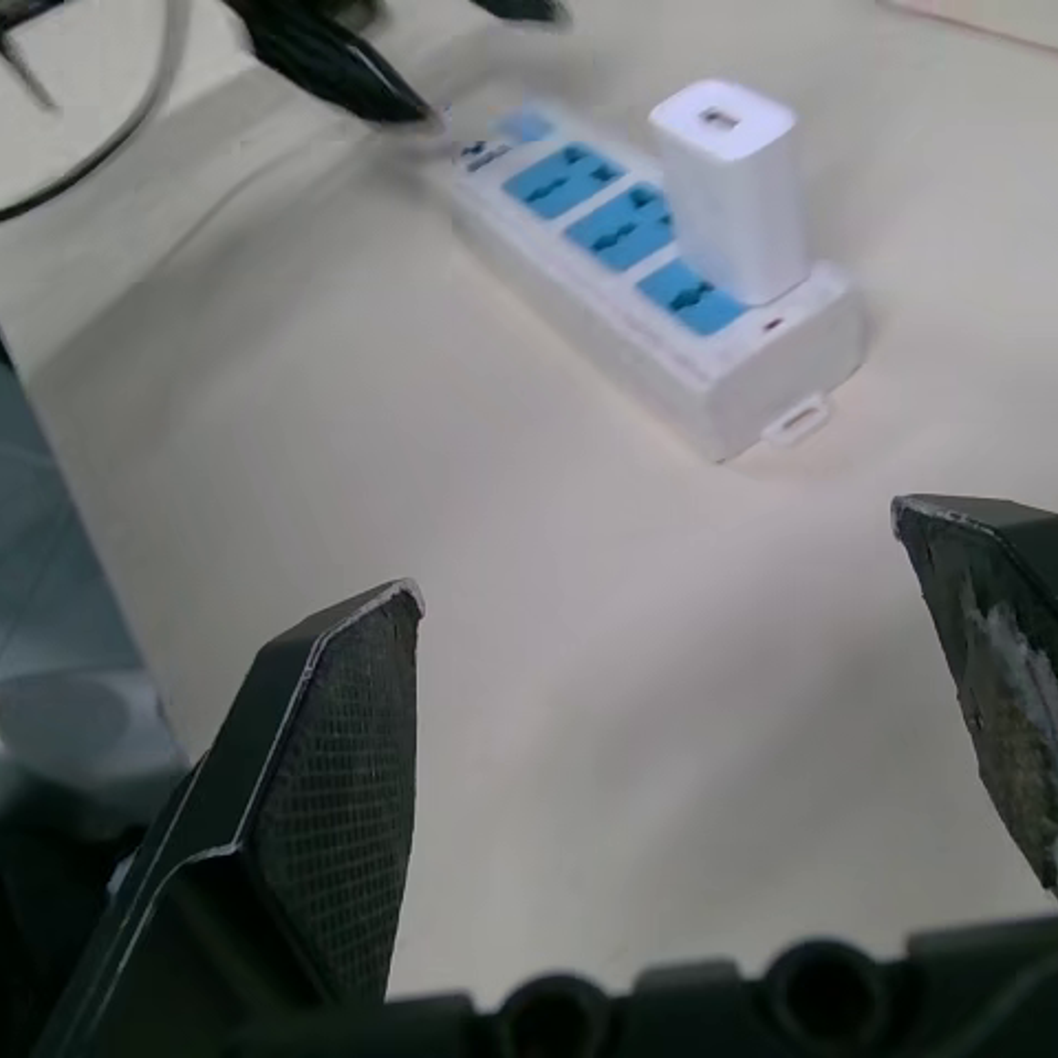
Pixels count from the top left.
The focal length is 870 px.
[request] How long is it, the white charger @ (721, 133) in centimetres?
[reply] 5.4
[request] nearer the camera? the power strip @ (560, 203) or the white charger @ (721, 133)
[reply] white charger
